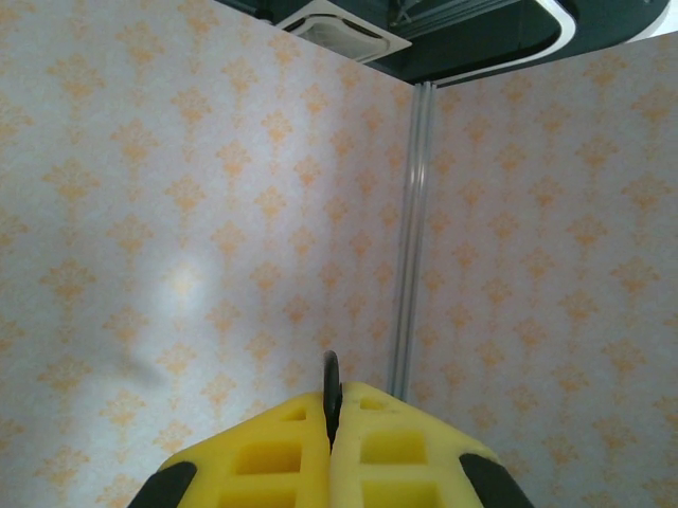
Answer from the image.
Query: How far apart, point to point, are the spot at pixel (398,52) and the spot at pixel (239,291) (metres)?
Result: Approximately 3.628m.
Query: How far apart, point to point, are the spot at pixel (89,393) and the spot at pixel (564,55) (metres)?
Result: Approximately 3.411m.
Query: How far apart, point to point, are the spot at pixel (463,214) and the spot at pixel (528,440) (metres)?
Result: Approximately 0.430m.
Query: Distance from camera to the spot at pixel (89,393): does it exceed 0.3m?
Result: Yes.
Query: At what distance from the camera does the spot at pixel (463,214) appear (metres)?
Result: Approximately 0.830m.
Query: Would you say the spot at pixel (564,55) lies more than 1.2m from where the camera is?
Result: Yes.
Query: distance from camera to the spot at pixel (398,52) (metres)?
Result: Approximately 3.698m.
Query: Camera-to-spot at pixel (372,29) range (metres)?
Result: Approximately 3.055m.
